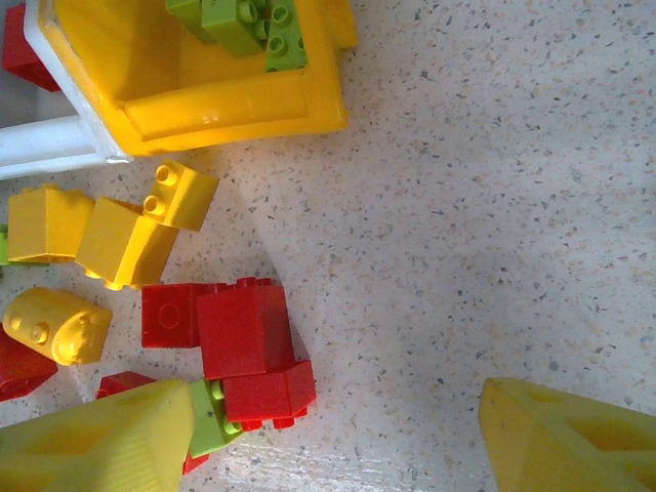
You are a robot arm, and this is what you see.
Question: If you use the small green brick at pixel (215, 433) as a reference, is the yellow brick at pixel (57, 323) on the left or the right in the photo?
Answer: left

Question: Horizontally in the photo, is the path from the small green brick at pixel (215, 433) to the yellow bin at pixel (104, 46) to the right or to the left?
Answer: left

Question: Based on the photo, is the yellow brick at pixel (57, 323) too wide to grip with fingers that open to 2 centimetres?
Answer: yes

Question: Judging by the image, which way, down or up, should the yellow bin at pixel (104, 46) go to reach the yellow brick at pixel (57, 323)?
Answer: down

